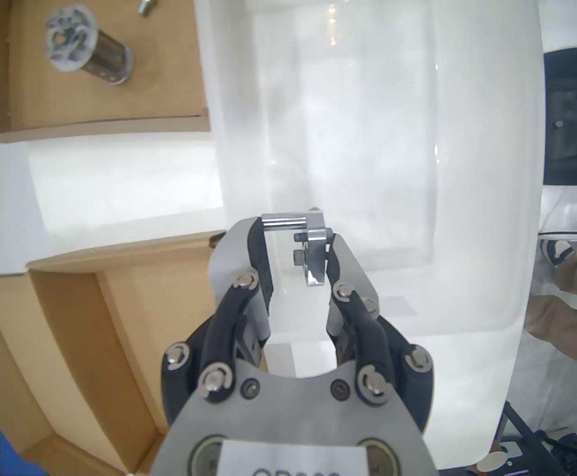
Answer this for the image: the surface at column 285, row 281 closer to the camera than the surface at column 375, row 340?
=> nope
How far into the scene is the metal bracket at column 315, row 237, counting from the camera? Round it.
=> 13 centimetres
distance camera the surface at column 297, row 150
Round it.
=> 21 centimetres
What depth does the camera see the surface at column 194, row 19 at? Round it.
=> 19 centimetres
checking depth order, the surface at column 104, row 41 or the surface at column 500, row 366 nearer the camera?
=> the surface at column 104, row 41
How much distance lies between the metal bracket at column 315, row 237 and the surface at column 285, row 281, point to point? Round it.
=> 13 centimetres
